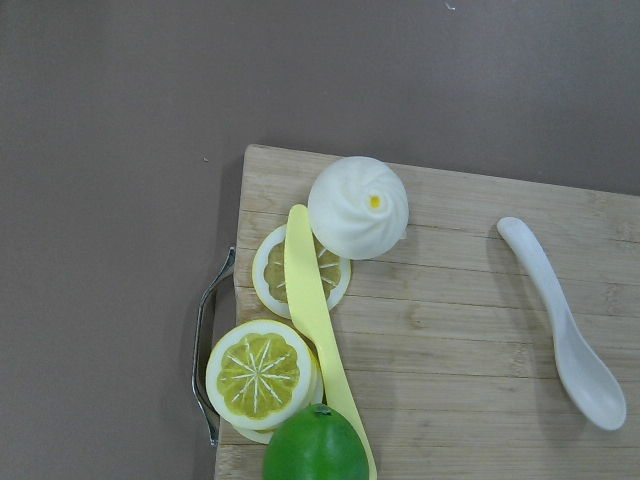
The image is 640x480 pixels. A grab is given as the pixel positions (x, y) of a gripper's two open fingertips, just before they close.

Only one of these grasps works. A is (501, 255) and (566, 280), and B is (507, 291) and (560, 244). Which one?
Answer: B

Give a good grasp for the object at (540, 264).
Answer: [[517, 291], [559, 267]]

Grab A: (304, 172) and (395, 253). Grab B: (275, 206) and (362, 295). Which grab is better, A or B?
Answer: A

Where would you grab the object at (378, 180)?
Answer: [[326, 147], [379, 272]]

